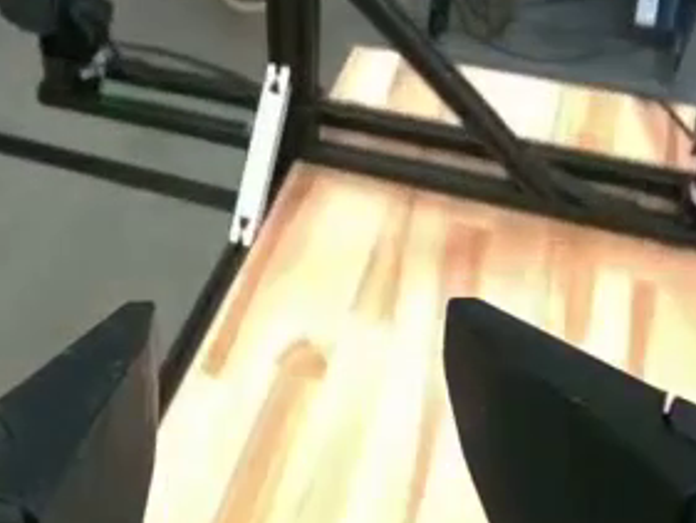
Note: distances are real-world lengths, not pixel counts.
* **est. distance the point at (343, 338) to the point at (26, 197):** 1.480 meters
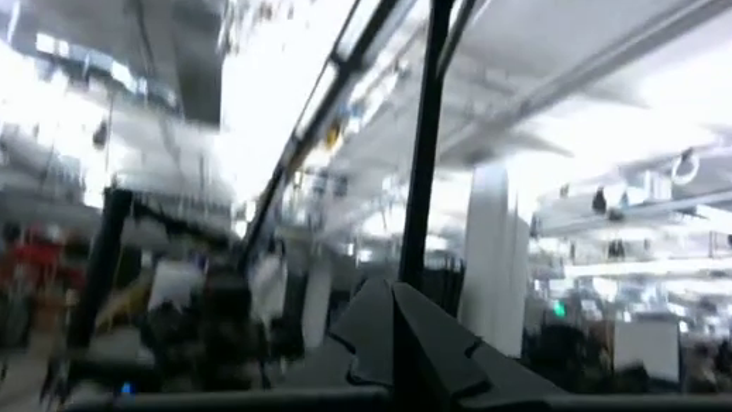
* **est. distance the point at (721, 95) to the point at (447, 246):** 2.541 meters
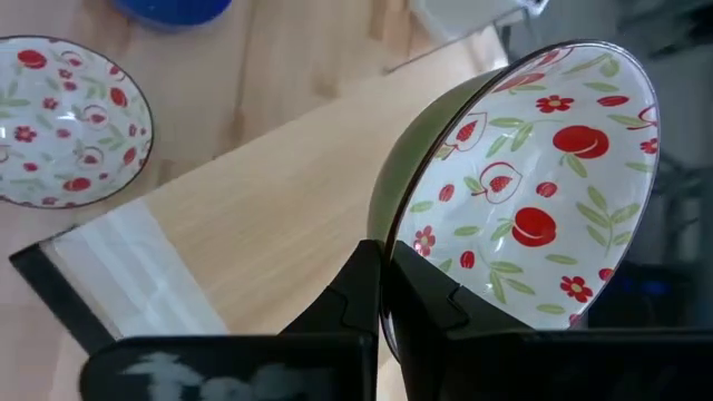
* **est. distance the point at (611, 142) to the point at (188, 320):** 0.232 meters
